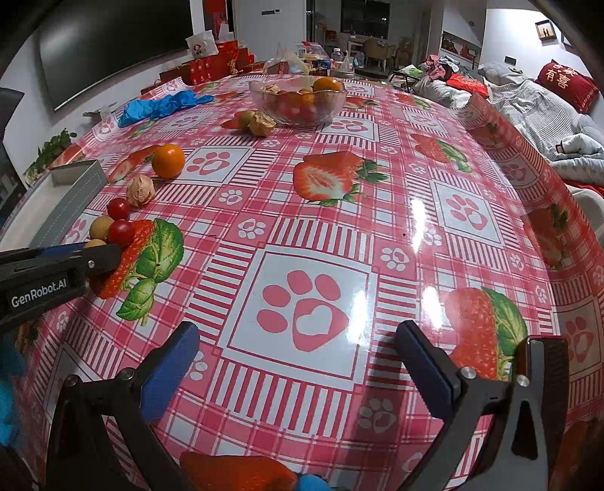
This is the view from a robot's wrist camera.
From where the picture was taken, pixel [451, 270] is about 5.2 inches away.
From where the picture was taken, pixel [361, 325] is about 4.5 inches away.
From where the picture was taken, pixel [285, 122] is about 9.7 inches away.
